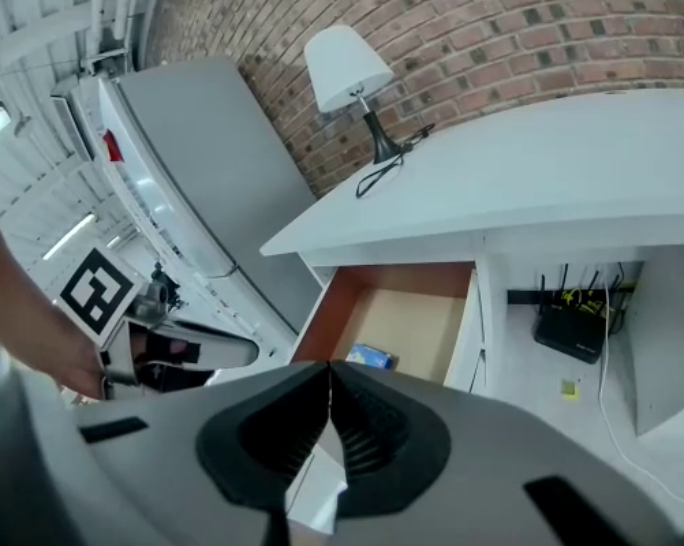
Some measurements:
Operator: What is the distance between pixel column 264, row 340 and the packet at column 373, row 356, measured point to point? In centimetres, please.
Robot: 108.2 centimetres
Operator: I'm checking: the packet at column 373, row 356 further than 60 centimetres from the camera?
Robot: Nope
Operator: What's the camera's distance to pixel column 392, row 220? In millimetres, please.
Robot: 178 millimetres
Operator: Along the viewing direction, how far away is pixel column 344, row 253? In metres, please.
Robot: 0.324 metres
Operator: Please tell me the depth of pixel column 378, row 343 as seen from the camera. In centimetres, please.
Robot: 39.5 centimetres
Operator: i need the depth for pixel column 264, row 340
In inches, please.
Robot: 49.2 inches
